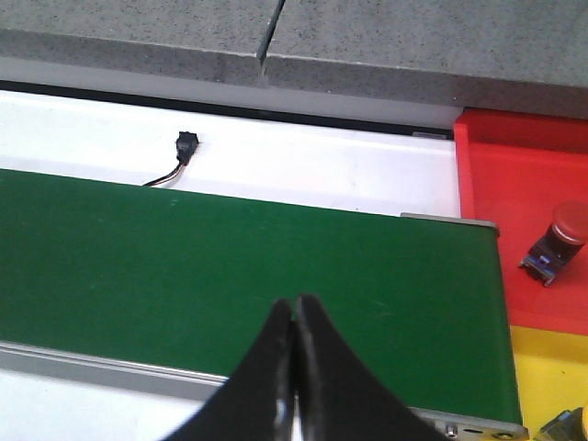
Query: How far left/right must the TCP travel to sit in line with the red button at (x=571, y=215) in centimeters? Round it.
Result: 22 centimeters to the right.
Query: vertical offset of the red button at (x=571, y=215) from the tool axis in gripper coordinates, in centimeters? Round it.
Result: 6 centimeters down.
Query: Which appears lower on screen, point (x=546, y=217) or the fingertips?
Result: The fingertips.
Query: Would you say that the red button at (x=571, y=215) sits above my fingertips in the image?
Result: Yes.
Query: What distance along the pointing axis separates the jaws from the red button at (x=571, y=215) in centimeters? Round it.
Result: 24 centimeters.
